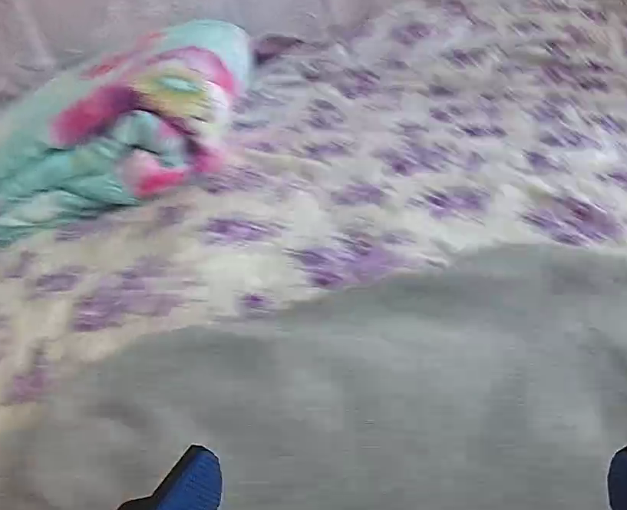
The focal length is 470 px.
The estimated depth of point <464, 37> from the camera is 659 mm.
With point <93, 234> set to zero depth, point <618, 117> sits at 74 mm.
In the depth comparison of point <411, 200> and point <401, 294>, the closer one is point <401, 294>.
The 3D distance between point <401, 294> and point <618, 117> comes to 456 mm.
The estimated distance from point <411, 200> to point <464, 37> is 451 mm.
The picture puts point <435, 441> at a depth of 166 mm.
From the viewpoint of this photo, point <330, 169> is 425 mm away.
